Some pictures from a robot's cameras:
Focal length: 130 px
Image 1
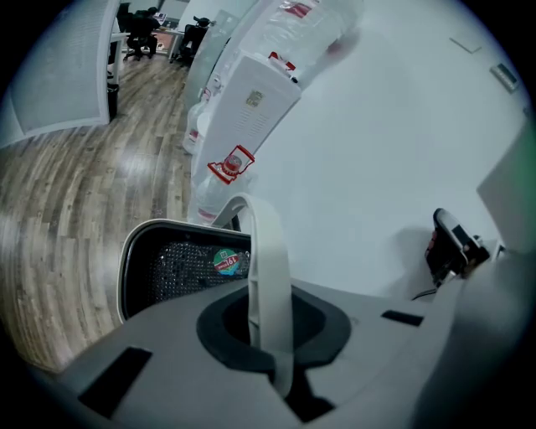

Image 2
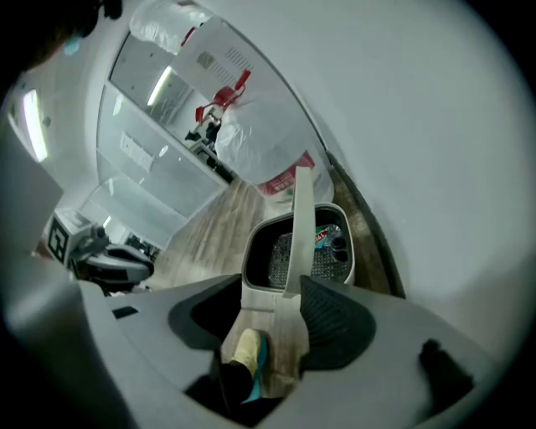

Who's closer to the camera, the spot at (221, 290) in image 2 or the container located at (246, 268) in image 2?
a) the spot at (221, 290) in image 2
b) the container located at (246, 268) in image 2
a)
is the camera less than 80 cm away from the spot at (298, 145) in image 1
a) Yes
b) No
a)
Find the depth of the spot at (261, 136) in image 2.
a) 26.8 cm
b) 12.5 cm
a)
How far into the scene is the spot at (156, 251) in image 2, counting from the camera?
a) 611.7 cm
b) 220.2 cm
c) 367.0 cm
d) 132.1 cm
b)
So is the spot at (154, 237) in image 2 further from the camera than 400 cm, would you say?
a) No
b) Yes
a)
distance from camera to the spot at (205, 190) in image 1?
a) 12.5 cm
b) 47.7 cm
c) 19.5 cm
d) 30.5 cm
b)
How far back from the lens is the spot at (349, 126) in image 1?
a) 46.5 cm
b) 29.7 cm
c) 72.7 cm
b)
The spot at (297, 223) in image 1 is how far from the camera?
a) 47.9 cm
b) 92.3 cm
a)
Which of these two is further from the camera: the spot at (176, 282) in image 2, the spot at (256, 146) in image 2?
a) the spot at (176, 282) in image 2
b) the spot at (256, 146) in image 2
a)
